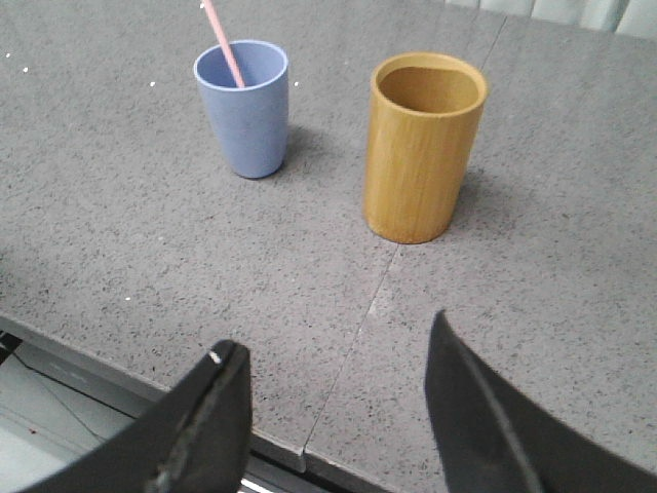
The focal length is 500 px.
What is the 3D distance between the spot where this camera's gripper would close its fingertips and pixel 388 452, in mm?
230

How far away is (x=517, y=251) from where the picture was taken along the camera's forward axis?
0.424 metres

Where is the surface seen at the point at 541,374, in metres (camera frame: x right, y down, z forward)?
(0.149, 0.096, 0.351)

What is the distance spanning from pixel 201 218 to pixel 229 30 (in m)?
0.348

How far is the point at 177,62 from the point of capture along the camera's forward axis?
2.076ft

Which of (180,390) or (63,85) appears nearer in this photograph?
(180,390)

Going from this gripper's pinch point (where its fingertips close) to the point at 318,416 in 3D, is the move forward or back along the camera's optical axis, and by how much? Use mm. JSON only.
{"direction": "forward", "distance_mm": 218}

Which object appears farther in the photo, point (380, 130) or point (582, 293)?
point (582, 293)

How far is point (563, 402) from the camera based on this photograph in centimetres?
33.8

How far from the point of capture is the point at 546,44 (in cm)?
64.7

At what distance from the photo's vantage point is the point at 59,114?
56.3 cm

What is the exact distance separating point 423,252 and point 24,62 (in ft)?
1.821

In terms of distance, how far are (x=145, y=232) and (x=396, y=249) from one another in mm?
219

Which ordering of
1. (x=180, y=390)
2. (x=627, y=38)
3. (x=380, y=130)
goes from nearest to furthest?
(x=180, y=390), (x=380, y=130), (x=627, y=38)

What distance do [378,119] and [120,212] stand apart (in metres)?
0.254

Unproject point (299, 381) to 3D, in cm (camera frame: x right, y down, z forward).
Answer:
(-1.8, 10.2, 35.0)

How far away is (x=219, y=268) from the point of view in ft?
1.369

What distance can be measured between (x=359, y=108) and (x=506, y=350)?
0.313 metres

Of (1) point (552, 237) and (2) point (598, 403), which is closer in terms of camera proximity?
(2) point (598, 403)

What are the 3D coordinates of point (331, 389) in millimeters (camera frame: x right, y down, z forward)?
(4, 106, 346)

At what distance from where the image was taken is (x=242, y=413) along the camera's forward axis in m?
0.102

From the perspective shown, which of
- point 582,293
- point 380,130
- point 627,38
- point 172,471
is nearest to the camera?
point 172,471

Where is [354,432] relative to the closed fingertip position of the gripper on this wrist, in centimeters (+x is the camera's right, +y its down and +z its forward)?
(1.6, 9.6, 21.0)

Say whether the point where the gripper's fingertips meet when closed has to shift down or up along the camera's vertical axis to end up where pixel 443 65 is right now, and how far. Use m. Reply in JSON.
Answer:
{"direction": "up", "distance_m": 0.159}

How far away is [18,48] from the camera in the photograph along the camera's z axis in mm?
660

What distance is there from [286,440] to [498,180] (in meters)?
0.307

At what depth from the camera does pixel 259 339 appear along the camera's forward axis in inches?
14.67
